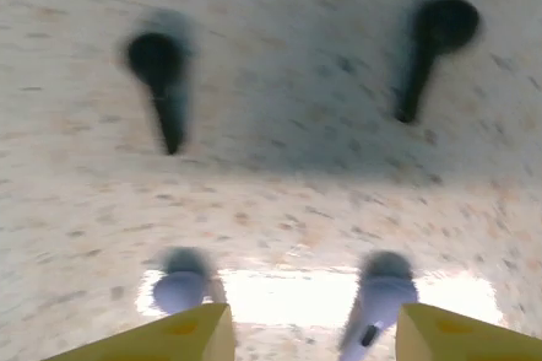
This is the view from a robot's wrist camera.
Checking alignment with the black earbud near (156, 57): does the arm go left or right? Left.
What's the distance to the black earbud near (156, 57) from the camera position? ~12.0 cm.
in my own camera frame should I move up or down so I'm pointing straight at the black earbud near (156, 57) Up.
